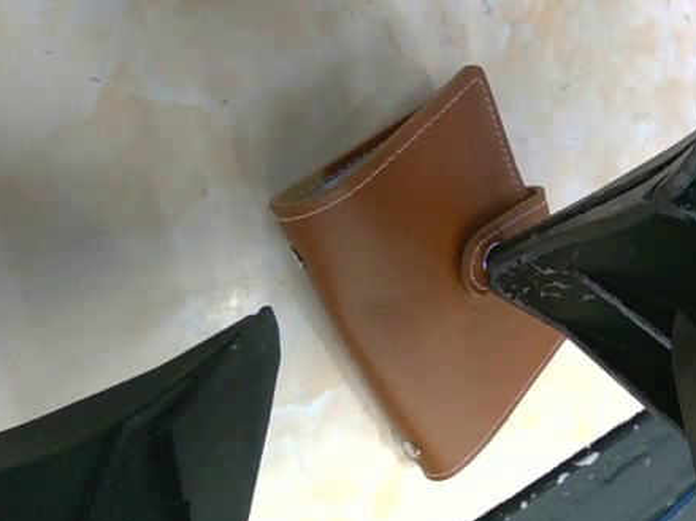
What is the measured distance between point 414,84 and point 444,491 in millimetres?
137

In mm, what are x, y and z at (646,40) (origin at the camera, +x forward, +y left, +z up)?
(259, -120, 90)

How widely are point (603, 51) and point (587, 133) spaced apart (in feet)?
0.104

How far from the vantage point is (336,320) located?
18.8 centimetres

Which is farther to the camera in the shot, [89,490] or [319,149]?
[319,149]

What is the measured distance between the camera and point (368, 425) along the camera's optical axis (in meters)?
0.211

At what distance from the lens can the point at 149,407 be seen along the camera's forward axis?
9.8cm

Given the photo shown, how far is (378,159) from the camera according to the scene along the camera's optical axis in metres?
0.182

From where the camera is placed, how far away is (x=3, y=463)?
0.249ft

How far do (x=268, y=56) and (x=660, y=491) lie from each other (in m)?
0.284

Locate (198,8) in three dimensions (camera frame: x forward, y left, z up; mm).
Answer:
(161, 33, 57)

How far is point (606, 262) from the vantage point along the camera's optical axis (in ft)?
0.523

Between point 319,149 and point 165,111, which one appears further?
point 319,149

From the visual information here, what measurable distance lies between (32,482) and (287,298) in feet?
0.377

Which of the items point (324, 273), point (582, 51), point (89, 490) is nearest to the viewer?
point (89, 490)

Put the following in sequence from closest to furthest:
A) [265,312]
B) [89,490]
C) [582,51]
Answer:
[89,490]
[265,312]
[582,51]

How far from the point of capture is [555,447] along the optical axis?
0.269m

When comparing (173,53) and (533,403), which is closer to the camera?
(173,53)

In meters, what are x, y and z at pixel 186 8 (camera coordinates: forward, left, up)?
(0.159, 0.035, 0.056)

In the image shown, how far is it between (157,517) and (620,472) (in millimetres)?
257

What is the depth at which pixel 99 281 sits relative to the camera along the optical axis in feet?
0.526

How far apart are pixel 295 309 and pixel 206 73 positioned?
6.4cm

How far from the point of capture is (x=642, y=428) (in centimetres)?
30.4
